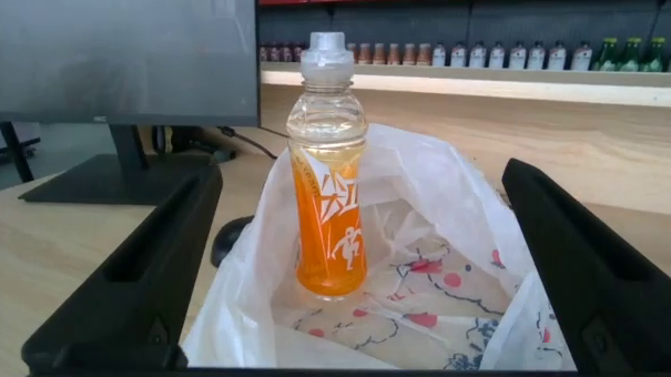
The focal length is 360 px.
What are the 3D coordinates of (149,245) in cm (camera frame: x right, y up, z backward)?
(-4.3, -1.3, -8.4)

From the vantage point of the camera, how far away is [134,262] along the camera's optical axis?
8.0cm

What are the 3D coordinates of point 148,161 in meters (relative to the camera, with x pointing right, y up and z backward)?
(-0.350, 0.051, -0.678)

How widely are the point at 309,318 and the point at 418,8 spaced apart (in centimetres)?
191.1

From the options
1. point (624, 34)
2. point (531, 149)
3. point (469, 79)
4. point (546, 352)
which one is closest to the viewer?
point (546, 352)

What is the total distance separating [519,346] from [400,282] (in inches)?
4.95

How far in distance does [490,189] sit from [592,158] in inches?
10.18

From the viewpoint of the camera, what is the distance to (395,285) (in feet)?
1.229

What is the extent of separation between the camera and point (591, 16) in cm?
160.5

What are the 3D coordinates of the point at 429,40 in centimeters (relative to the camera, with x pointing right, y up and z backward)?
(49.7, 78.5, -191.9)

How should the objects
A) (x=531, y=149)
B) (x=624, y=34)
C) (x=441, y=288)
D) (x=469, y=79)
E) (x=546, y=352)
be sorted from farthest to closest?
(x=624, y=34) > (x=531, y=149) > (x=469, y=79) > (x=441, y=288) > (x=546, y=352)

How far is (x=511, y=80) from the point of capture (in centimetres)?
43.6

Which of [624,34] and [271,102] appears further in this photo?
[624,34]

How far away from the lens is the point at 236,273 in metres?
0.291

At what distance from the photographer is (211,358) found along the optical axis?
0.247m

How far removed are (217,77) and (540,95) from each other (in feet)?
1.427

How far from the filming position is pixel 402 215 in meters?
0.444

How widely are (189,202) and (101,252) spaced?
43.2 cm

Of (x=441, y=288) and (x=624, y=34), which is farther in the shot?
(x=624, y=34)

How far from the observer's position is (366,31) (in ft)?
6.583

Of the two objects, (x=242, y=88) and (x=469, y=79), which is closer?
(x=469, y=79)

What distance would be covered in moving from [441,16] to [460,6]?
0.098 m

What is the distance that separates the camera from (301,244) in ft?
1.118
